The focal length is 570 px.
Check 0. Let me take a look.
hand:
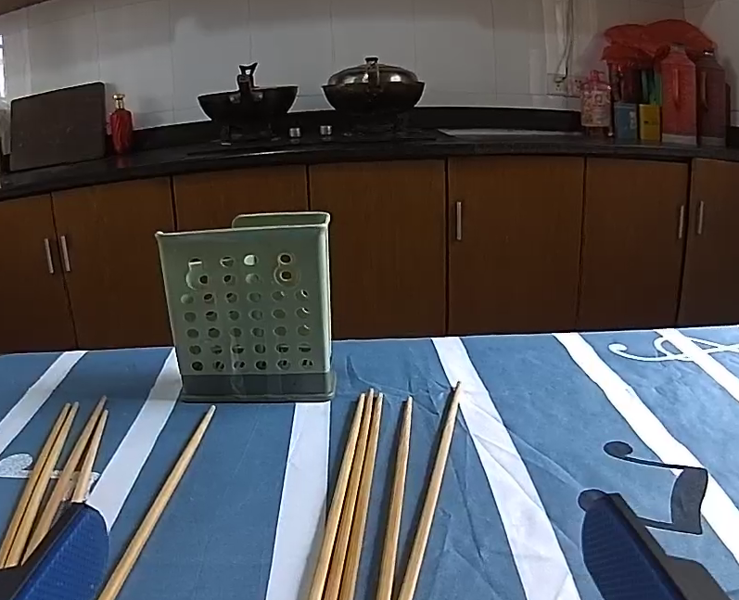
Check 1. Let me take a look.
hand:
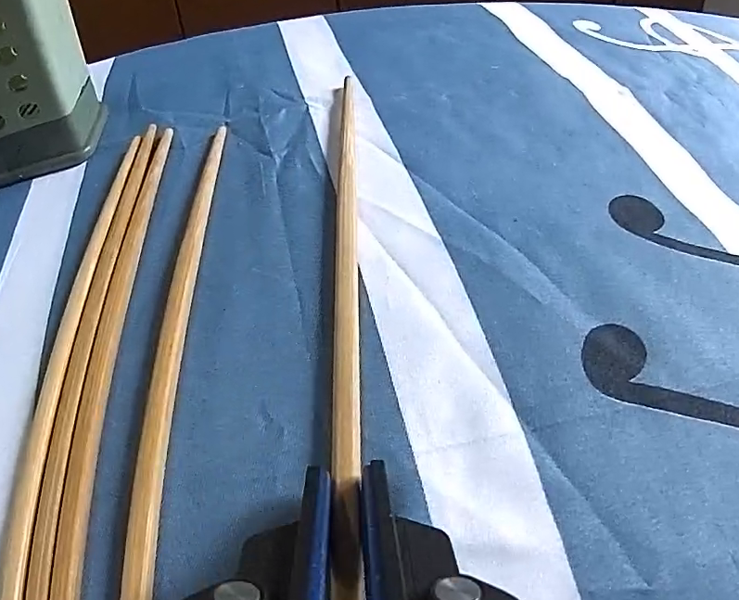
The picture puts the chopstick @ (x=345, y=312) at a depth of 0.16 m.
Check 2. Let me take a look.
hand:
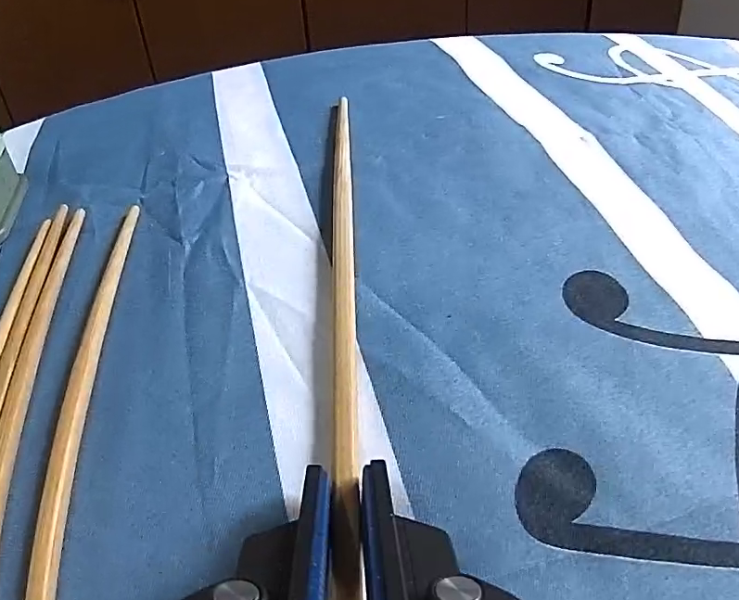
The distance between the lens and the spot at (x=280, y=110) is 0.26 m.
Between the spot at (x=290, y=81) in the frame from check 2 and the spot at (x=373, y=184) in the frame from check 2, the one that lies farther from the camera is the spot at (x=290, y=81) in the frame from check 2.
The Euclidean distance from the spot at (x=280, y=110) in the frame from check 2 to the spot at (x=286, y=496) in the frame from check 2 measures 0.19 m.
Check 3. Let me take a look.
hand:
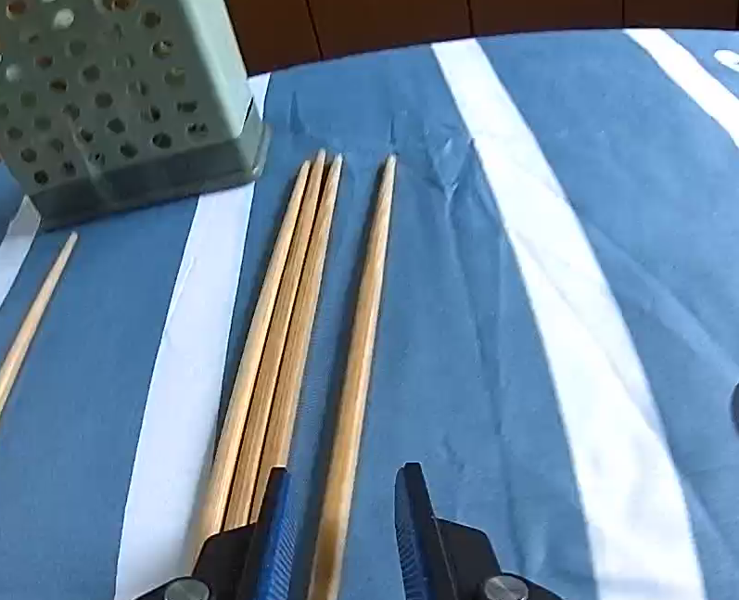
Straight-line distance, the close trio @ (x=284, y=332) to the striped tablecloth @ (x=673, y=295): 0.13 m.
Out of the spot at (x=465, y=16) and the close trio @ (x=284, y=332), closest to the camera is the close trio @ (x=284, y=332).
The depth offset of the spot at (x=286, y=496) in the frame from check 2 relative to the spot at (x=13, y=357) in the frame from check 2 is -0.03 m.
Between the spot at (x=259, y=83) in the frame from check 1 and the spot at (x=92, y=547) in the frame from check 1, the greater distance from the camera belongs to the spot at (x=259, y=83) in the frame from check 1.
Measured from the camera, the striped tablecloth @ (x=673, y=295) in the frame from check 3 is 0.17 m away.
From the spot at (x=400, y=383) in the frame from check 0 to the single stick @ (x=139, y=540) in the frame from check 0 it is 0.26 m.
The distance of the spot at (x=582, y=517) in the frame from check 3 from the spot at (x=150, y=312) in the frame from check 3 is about 0.17 m.
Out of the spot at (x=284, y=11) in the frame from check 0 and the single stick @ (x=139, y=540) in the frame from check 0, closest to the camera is the single stick @ (x=139, y=540) in the frame from check 0.
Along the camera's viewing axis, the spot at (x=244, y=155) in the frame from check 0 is 1.48 m out.
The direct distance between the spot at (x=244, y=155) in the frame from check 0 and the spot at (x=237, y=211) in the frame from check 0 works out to 0.16 m.
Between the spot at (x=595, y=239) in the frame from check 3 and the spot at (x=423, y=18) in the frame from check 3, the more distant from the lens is the spot at (x=423, y=18) in the frame from check 3.
